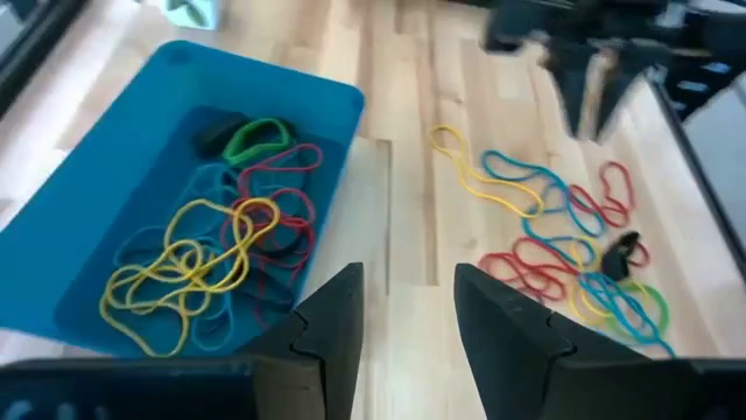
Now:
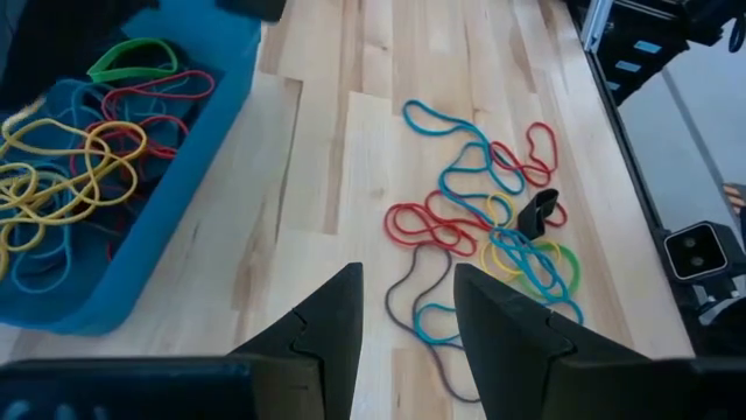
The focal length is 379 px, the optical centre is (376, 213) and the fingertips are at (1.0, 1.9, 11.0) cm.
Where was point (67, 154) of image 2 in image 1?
[219, 230]
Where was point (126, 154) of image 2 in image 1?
[263, 226]
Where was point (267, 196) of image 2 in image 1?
[375, 254]
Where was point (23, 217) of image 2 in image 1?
[194, 287]
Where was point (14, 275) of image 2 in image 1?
[193, 336]
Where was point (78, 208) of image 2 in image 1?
[233, 276]
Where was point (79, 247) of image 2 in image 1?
[235, 309]
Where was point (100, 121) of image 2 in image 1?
[241, 199]
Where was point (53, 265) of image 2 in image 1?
[216, 326]
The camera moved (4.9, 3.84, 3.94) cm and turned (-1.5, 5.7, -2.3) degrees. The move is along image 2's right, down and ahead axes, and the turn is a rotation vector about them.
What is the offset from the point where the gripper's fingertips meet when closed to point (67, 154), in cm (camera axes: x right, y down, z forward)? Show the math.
Match in image 1: (219, 230)
Lens distortion: small
Without the rotation = (219, 230) rotated by (1.5, -5.7, 2.3) degrees = (173, 213)
Shift in x = 173 - 67 = 106 px
Pixels from centre = 173 - 376 = -203 px
Depth = (focal length * move right - pixels from centre * move ahead) / shift = (379 * 4.9 - (-203) * 3.94) / 106 = (1857.1 - (-799.82)) / 106 = 2656.92 / 106 = 25.1 cm
Right of the camera ≈ -20.8 cm
Down from the camera ≈ -4.0 cm
Offset = (right, down, depth) - fingertips = (-20.8, -4.0, 25.1) - (1.0, 1.9, 11.0) = (-21.8, -5.9, 14.1) cm
Would closing now pinch that exact spot? no
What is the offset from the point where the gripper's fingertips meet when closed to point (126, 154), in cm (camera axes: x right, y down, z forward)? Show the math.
Match in image 1: (263, 226)
Lens distortion: small
Without the rotation = (263, 226) rotated by (1.5, -5.7, 2.3) degrees = (220, 211)
Shift in x = 220 - 126 = 94 px
Pixels from centre = 220 - 376 = -156 px
Depth = (focal length * move right - pixels from centre * move ahead) / shift = (379 * 4.9 - (-156) * 3.94) / 94 = (1857.1 - (-614.64)) / 94 = 2471.74 / 94 = 26.3 cm
Right of the camera ≈ -17.5 cm
Down from the camera ≈ -4.2 cm
Offset = (right, down, depth) - fingertips = (-17.5, -4.2, 26.3) - (1.0, 1.9, 11.0) = (-18.5, -6.1, 15.3) cm
Would closing now pinch that exact spot? no
